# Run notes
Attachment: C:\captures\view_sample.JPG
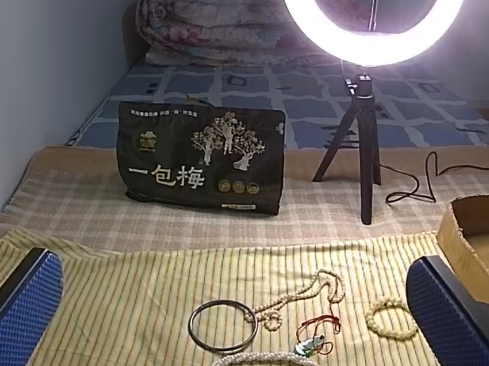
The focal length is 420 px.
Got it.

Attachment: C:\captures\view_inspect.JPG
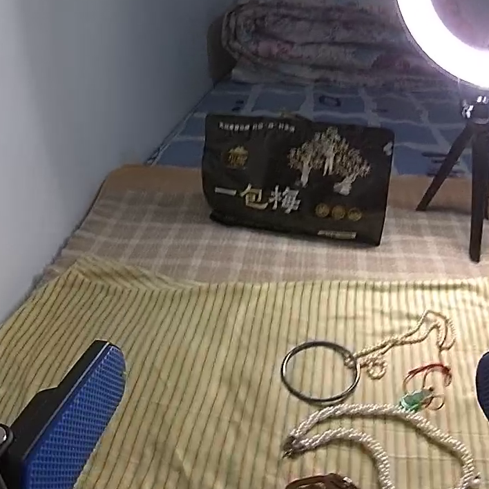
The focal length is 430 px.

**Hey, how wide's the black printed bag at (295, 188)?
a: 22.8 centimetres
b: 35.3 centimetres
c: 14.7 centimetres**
c

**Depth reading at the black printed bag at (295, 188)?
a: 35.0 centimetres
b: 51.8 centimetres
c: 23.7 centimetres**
b

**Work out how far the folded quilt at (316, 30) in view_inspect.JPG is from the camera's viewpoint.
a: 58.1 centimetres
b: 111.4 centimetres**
b

